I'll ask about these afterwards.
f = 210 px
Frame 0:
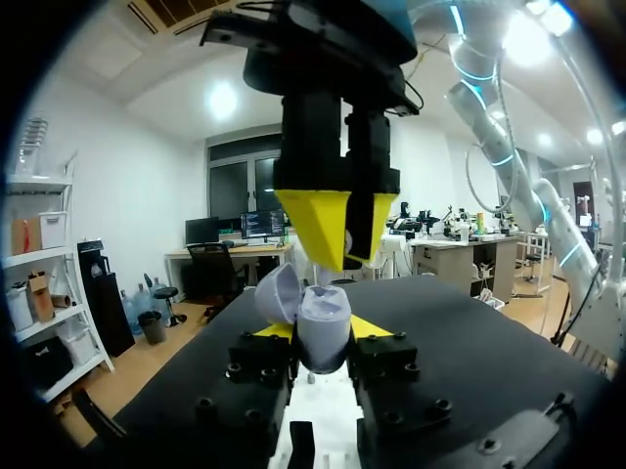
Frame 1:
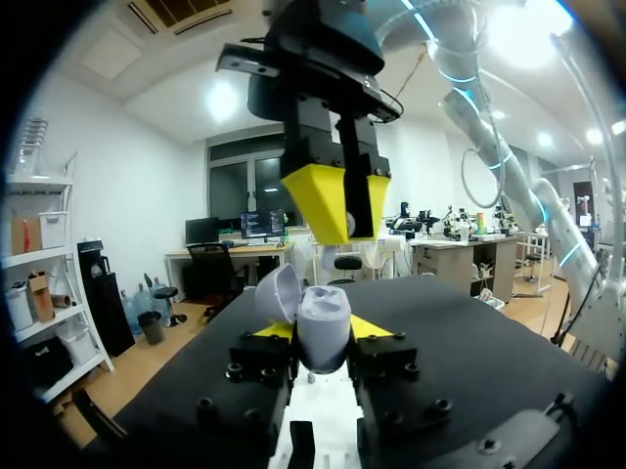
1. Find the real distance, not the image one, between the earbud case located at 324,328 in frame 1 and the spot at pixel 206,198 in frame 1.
11.8 feet.
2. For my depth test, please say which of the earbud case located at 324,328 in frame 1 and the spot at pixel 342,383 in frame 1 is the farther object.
The spot at pixel 342,383 in frame 1.
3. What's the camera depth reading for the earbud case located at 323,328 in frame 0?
0.3 feet.
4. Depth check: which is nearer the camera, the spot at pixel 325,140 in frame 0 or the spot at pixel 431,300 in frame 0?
The spot at pixel 325,140 in frame 0.
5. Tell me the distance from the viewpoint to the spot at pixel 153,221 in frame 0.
6.4 feet.
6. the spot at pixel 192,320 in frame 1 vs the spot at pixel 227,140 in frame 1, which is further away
The spot at pixel 227,140 in frame 1.
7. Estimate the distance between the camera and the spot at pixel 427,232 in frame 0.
5.9 feet.
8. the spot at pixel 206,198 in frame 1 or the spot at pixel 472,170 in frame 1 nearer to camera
The spot at pixel 472,170 in frame 1.
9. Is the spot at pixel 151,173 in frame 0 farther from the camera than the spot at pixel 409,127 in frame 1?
Nope.
